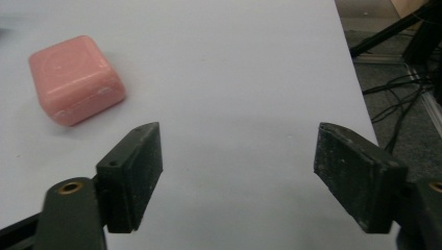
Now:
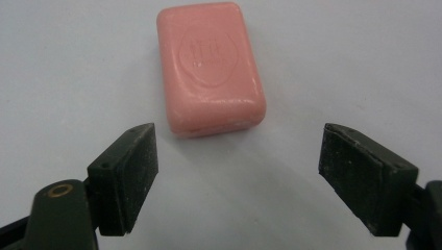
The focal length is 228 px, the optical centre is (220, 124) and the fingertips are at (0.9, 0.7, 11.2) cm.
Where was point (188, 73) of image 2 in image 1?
[52, 75]
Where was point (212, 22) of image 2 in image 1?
[68, 47]
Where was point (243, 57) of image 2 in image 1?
[92, 54]
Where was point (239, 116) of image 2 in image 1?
[94, 82]
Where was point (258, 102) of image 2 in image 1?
[106, 70]
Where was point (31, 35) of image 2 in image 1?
out of view
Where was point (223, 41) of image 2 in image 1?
[77, 52]
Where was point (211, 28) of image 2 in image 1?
[67, 50]
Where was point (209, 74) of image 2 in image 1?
[68, 69]
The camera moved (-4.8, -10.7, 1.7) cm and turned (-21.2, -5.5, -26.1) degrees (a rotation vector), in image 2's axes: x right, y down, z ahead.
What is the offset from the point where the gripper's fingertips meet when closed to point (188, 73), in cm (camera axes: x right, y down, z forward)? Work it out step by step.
In image 1: (52, 75)
Lens distortion: small
With the camera's turn undone = (52, 75) rotated by (21.2, 5.5, 26.1) degrees = (114, -98)
Parallax in y = -98 - 73 = -171 px
Pixels from centre = -98 - 124 = -222 px
Depth = (focal length * move down - pixels from centre * move ahead) / parallax = (228 * (-10.7) - (-222) * 1.7) / (-171) = (-2439.6 - (-377.4)) / (-171) = -2062.2 / (-171) = 12.1 cm
Right of the camera = (x - centre x) * depth / focal length = (188 - 220) * 12.1 / 228 = -1.7 cm
Down from the camera = (y - centre y) * depth / focal length = (73 - 124) * 12.1 / 228 = -2.7 cm
From the fingertips = (right, down, depth) - fingertips = (-1.7, -2.7, 12.1) - (0.9, 0.7, 11.2) = (-2.6, -3.4, 0.9) cm
Between the fingers? no
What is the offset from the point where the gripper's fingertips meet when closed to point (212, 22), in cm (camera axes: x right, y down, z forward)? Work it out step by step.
In image 1: (68, 47)
Lens distortion: small
With the camera's turn undone = (68, 47) rotated by (21.2, 5.5, 26.1) degrees = (140, -131)
Parallax in y = -131 - 22 = -153 px
Pixels from centre = -131 - 124 = -255 px
Depth = (focal length * move down - pixels from centre * move ahead) / parallax = (228 * (-10.7) - (-255) * 1.7) / (-153) = (-2439.6 - (-433.5)) / (-153) = -2006.1 / (-153) = 13.1 cm
Right of the camera = (x - centre x) * depth / focal length = (212 - 220) * 13.1 / 228 = -0.5 cm
Down from the camera = (y - centre y) * depth / focal length = (22 - 124) * 13.1 / 228 = -5.9 cm
From the fingertips = (right, down, depth) - fingertips = (-0.5, -5.9, 13.1) - (0.9, 0.7, 11.2) = (-1.4, -6.6, 1.9) cm
Between the fingers? no
